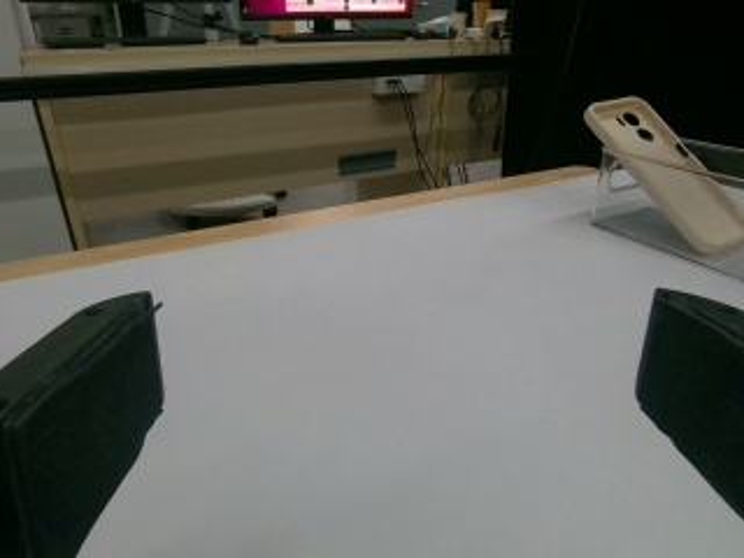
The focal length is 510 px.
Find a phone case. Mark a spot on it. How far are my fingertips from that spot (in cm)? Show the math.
Where the fingertips would meet: at (387, 312), depth ≈ 11.4 cm
Phone case: at (712, 222), depth ≈ 41.3 cm
Forward = object depth - fingertip depth = 41.3 - 11.4 = 29.9 cm
Right of the fingertips ≈ 29.3 cm
Down from the fingertips ≈ -5.5 cm
Straight-line distance = sqrt(forward^2 + right^2 + down^2) = sqrt(29.9^2 + 29.3^2 + (-5.5)^2) = 42.2 cm
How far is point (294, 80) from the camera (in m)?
1.12
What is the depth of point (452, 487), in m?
0.21
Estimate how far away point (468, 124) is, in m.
1.75
